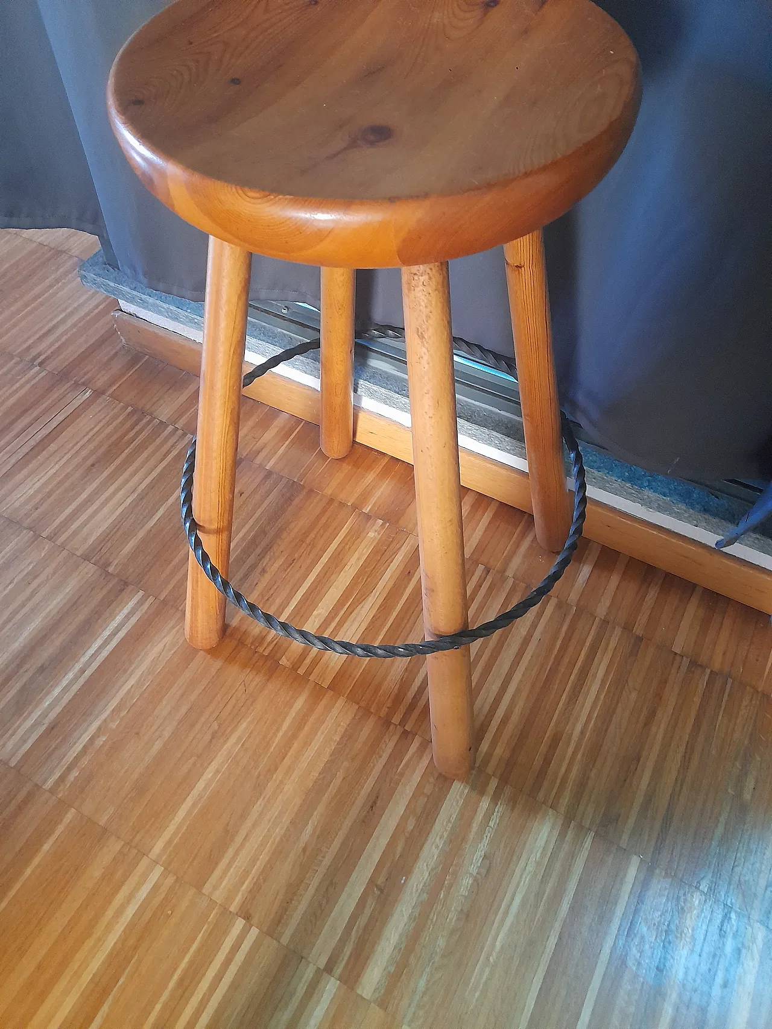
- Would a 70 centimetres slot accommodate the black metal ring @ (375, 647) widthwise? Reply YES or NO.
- YES
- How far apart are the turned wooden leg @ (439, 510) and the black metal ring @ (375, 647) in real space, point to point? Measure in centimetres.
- Around 18.0 centimetres, point to point.
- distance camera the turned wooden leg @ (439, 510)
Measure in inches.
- Looks like 32.6 inches.
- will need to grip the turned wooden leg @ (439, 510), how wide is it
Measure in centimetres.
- I'd estimate 3.4 centimetres.
